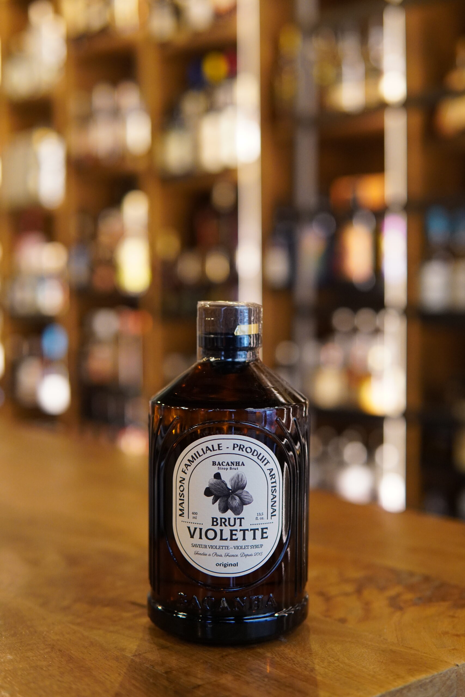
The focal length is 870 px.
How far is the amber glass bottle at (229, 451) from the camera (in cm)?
42.8
